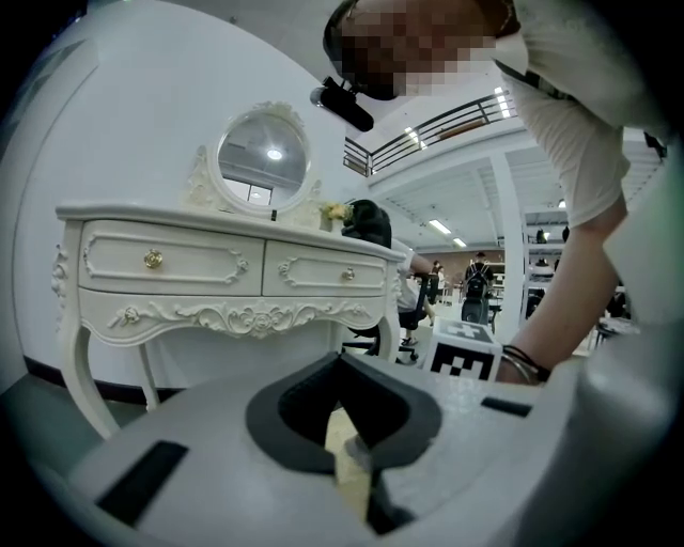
The point at 275,147 is how far from the camera?
Looks like 73.6 centimetres.

whats closer to the camera the point at 242,163 or the point at 377,246
The point at 377,246 is closest.

Please tell me the depth of the point at 406,153 as seen from the camera.
299.8 centimetres.

Identify whichever of the point at 430,142 and the point at 419,295 lies farther from the camera.
The point at 430,142, it's more distant.

Please report the distance between the lens and the point at 337,190.
Depth: 94.7 centimetres.

How much is the distance from the point at 377,246 to the point at 275,147?
It's about 83.1 centimetres.

